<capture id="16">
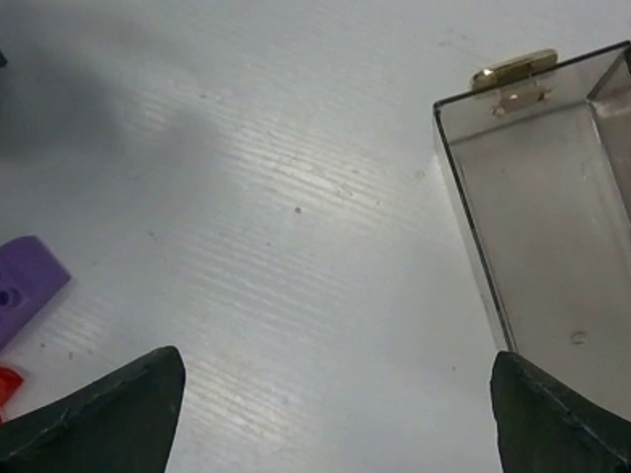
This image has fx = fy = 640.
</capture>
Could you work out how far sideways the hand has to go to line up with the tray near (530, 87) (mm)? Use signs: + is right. 78
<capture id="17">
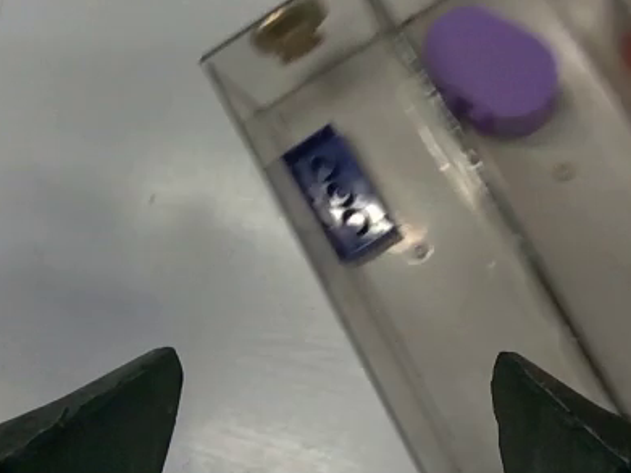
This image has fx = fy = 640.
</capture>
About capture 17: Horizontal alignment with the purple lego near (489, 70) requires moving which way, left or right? right
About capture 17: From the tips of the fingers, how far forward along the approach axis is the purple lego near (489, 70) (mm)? 169
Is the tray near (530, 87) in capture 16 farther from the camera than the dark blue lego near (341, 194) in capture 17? no
